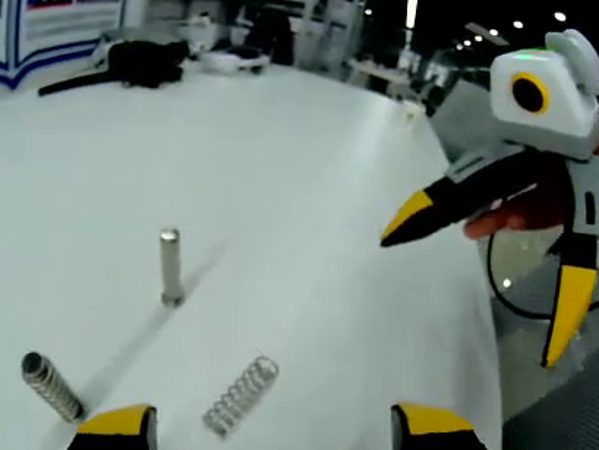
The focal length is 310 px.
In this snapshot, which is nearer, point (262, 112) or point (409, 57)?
point (262, 112)

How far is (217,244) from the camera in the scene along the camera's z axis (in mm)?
252

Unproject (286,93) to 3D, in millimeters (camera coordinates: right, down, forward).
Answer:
(-31, -386, 851)

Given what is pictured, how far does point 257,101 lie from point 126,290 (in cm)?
59.9

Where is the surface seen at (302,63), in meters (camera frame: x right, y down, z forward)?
(0.048, -1.245, 2.171)

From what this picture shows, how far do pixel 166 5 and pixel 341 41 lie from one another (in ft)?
5.834

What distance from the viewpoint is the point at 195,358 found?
6.44 inches

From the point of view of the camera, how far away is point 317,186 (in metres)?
0.381

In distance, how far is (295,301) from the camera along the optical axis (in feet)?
0.727

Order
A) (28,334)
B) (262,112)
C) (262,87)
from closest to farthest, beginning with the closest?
(28,334), (262,112), (262,87)

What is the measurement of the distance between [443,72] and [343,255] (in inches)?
212.92

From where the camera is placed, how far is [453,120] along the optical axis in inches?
44.15

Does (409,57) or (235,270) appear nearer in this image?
(235,270)

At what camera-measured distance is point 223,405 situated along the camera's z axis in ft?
0.472

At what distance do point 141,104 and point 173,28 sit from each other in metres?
2.494

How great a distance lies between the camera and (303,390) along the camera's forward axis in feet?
0.541

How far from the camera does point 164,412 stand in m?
0.131

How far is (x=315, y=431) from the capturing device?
0.473ft

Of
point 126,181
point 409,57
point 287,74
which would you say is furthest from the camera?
point 409,57

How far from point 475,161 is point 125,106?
23.48 inches

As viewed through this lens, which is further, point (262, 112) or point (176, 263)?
point (262, 112)

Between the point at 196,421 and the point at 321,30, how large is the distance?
3.151 meters

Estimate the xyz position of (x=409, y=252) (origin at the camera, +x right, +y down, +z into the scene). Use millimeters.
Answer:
(117, 27, 314)
